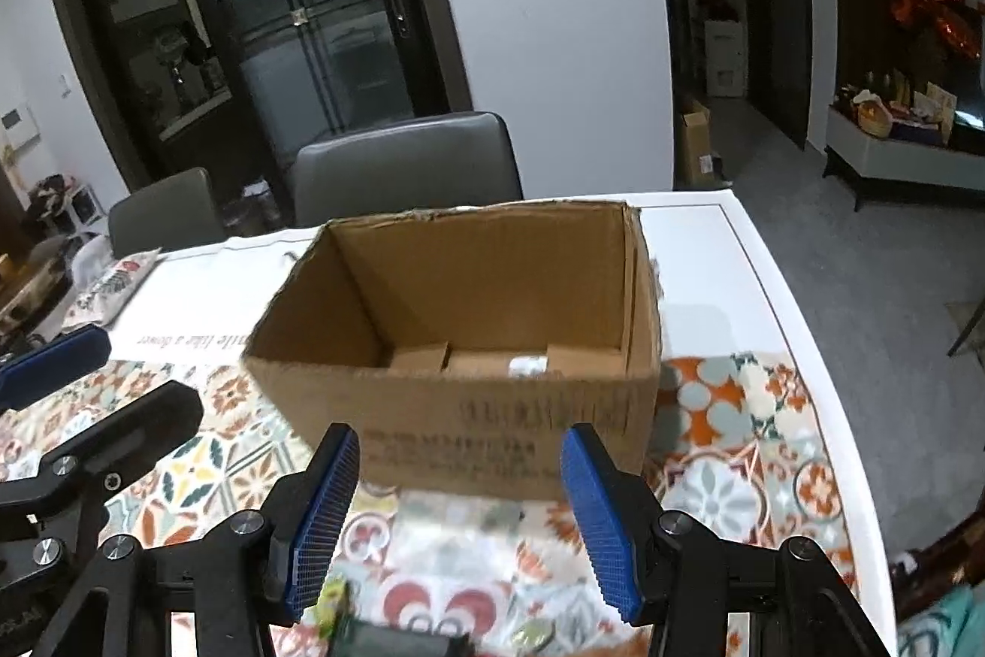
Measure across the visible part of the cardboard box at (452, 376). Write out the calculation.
Actual size ≈ 19.7 cm
Edges: (447, 211), (456, 492)
Size in the image = √((456 − 447)² + (492 − 211)²) = 281 px
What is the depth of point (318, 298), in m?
0.341
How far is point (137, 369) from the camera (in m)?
0.535
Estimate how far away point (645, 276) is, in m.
0.236
